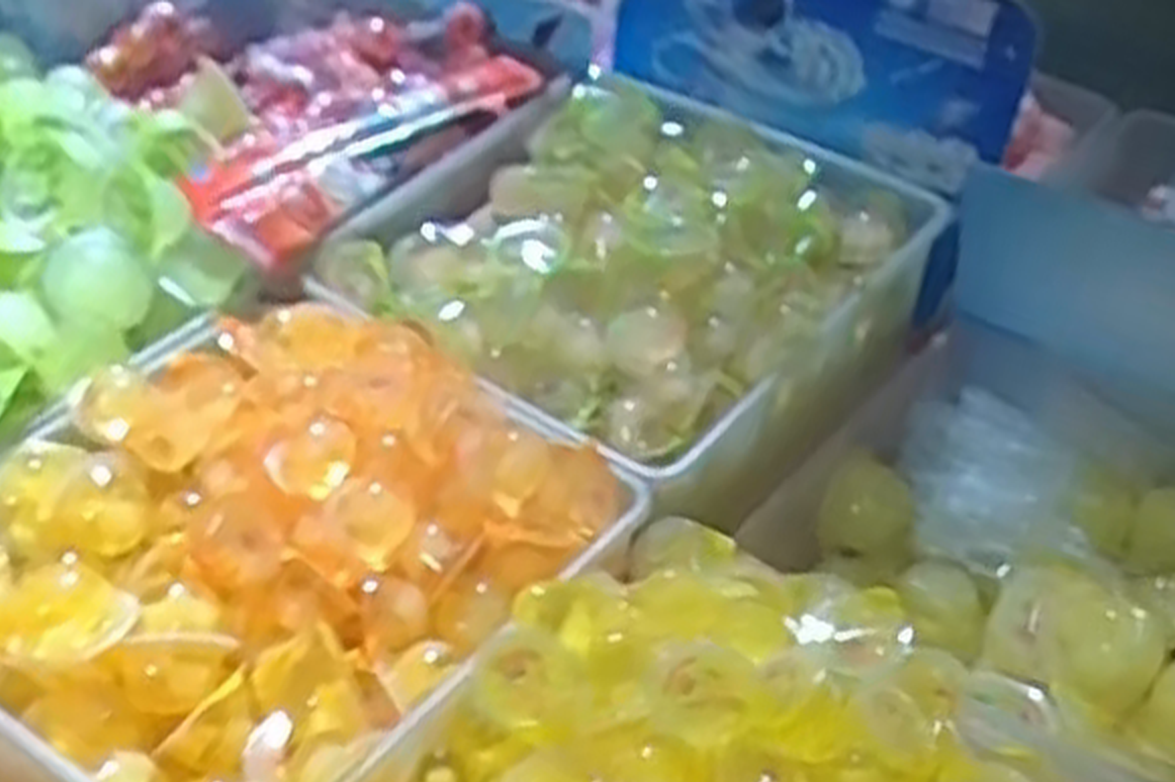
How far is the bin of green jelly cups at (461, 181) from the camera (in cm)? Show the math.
Opposite edges: (520, 110), (837, 426)
True span ≈ 27.0 cm
Span in the image = √((837 - 520)² + (426 - 110)²) = 448 px
Focal length ≈ 1440 px
Distance = focal length · true span / span in the image = 1440 · 27.0 / 448 = 86.8 cm
